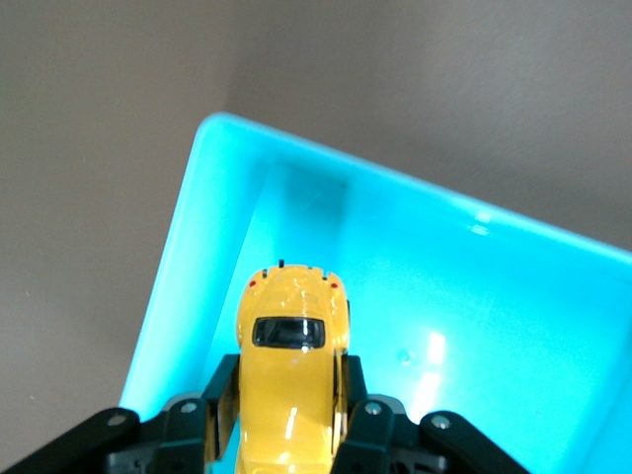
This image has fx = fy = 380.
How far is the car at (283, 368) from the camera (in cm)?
14.3
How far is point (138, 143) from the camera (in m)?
0.315
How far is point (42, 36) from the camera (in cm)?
32.0
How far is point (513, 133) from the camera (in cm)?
26.6
